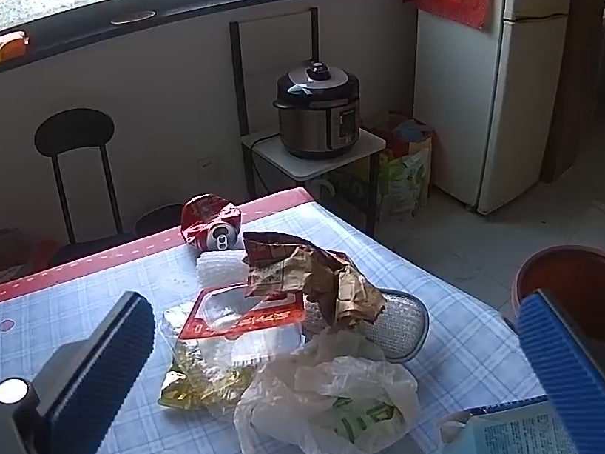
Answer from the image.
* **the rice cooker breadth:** 0.26 metres
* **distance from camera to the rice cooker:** 1.39 metres
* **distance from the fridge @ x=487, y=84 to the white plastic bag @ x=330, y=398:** 1.50 metres
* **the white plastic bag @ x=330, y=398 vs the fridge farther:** the fridge
